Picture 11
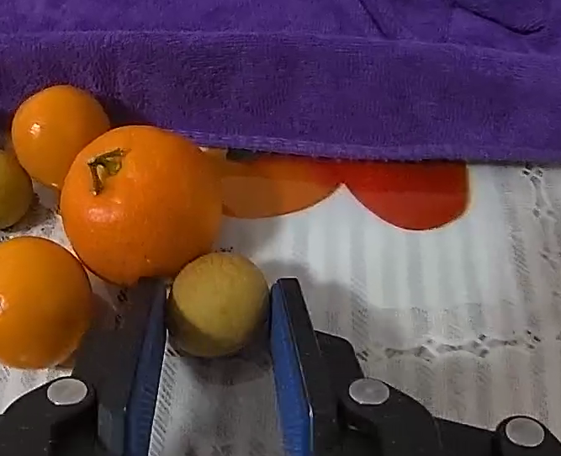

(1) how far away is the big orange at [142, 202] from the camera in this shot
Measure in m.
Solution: 0.117 metres
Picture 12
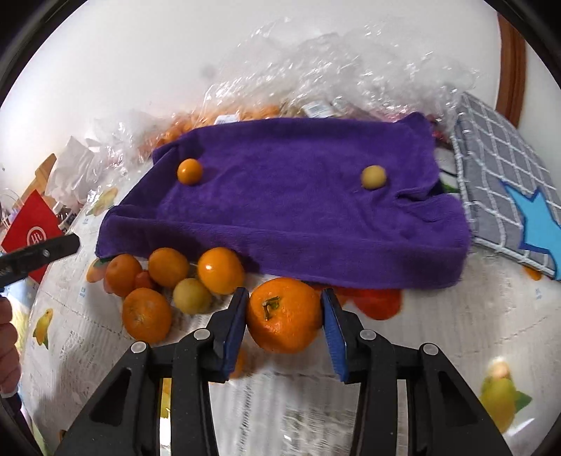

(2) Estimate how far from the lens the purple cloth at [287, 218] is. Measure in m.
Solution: 0.188 metres
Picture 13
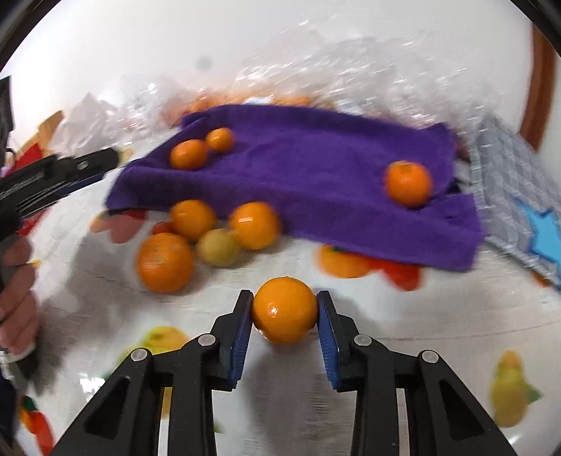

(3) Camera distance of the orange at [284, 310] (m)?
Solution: 0.098 metres
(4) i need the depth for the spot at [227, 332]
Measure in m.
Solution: 0.082 metres
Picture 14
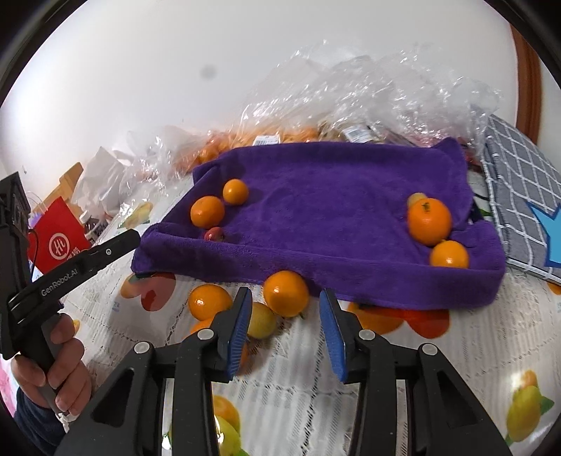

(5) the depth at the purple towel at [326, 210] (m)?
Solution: 0.223 metres
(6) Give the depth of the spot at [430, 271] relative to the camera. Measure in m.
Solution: 0.115 metres
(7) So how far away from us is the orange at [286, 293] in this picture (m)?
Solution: 0.138 metres
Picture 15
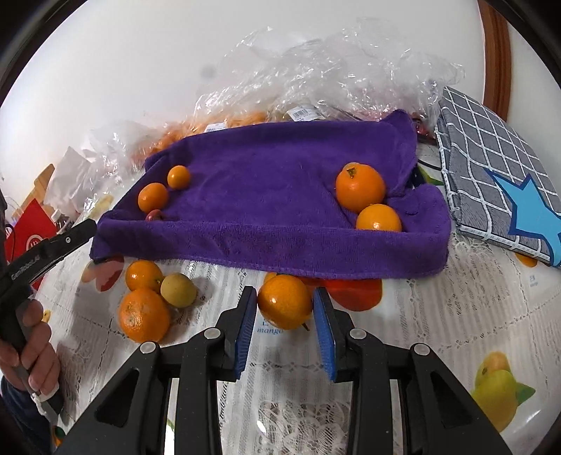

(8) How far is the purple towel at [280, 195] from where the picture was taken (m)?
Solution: 0.209 metres
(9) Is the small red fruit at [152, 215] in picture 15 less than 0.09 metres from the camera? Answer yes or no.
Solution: no
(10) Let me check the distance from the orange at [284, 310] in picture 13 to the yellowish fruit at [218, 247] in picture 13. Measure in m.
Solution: 0.067 metres
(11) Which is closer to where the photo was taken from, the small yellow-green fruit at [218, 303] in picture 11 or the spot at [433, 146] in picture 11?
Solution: the small yellow-green fruit at [218, 303] in picture 11
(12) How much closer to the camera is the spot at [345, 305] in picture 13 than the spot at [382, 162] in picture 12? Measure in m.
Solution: 0.093 metres
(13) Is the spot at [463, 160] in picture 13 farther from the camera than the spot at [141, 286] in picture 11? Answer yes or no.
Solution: yes
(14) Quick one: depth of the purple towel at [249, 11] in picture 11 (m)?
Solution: 0.197 metres
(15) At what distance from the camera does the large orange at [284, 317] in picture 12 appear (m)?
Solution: 0.095 metres
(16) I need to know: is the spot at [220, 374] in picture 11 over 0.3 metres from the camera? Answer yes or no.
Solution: no
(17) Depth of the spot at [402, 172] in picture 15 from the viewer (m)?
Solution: 0.172 metres
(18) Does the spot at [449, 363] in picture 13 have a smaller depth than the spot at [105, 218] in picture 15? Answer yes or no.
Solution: yes
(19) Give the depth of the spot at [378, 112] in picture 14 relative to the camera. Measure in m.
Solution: 0.281 metres
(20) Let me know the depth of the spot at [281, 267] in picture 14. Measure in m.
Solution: 0.153 metres
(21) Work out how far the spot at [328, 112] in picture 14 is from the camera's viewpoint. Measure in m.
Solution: 0.328 metres
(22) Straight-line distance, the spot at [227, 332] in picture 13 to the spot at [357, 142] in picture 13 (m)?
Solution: 0.280 metres
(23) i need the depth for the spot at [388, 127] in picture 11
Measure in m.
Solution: 0.144 metres
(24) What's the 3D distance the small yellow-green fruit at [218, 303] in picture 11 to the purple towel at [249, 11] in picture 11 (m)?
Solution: 0.132 metres
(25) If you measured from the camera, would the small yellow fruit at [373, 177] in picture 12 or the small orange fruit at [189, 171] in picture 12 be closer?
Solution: the small yellow fruit
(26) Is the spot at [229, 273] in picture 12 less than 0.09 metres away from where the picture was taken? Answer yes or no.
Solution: no
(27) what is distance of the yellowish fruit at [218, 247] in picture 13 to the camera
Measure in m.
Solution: 0.145 metres
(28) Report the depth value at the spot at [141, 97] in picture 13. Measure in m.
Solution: 0.331 metres
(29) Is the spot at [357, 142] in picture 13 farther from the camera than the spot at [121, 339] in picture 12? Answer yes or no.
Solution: yes
